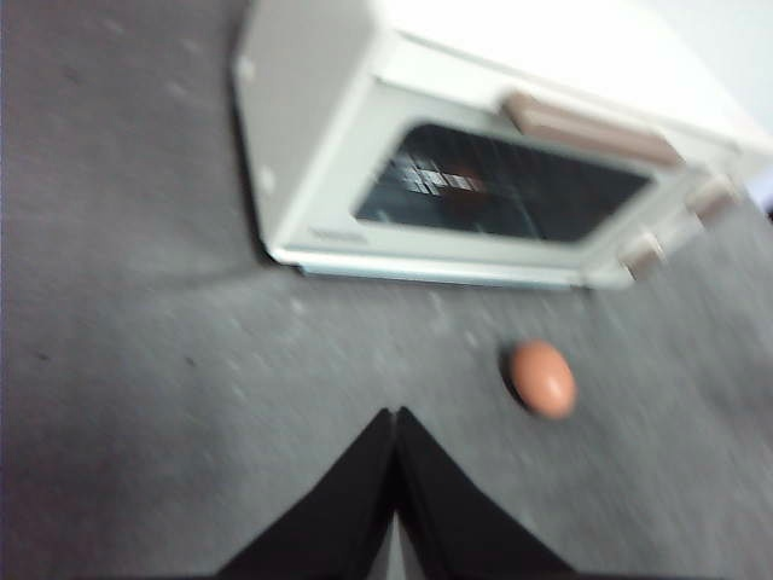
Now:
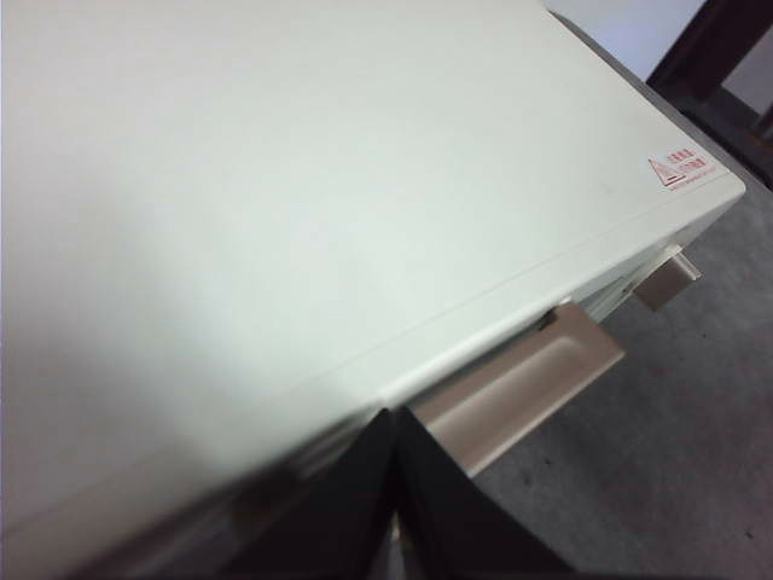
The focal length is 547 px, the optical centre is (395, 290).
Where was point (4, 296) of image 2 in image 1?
out of view
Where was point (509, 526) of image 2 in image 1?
on the gripper
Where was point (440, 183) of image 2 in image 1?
[608, 49]
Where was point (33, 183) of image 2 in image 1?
out of view
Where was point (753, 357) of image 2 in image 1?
out of view
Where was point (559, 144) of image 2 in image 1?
[676, 74]
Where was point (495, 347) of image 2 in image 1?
[616, 123]
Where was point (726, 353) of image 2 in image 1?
[755, 363]
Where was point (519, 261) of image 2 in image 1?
[641, 90]
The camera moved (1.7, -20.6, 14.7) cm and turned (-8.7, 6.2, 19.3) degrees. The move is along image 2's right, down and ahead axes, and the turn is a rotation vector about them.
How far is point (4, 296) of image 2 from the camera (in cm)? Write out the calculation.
Same point in image 1: out of view, so can't triangulate
Depth by eye ≈ 12.8 cm
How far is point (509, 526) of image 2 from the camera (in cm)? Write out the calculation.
Same point in image 1: it moves with the camera, so can't triangulate
Depth by eye ≈ 7.3 cm
